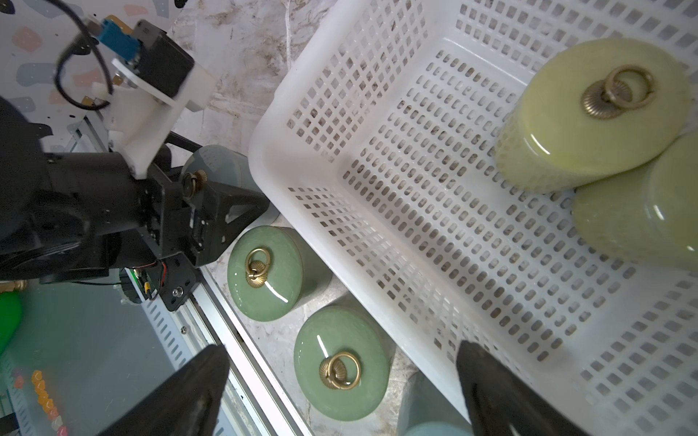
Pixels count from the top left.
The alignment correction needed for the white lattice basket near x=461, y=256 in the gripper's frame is 11.6 cm right and 5.4 cm down.
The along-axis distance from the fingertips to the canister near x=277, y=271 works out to 10.3 cm.
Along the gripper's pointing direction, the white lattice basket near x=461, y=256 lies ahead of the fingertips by 14.0 cm.
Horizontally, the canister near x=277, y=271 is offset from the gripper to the left.
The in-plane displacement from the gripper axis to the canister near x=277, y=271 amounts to 5.8 cm left and 4.3 cm down.
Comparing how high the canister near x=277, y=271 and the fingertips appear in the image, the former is higher.
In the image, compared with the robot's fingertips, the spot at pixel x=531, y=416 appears lower.
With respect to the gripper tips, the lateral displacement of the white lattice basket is 11.6 cm right.
